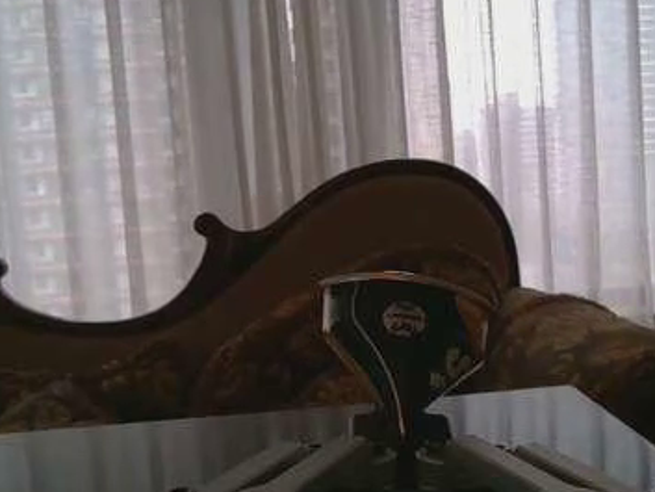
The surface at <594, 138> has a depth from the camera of 2.5 metres.
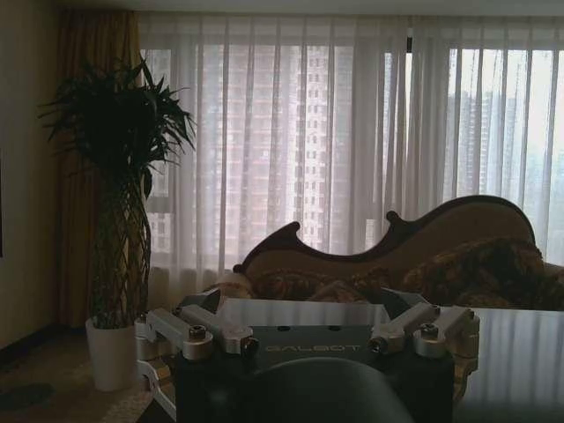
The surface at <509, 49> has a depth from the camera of 2.5 metres.
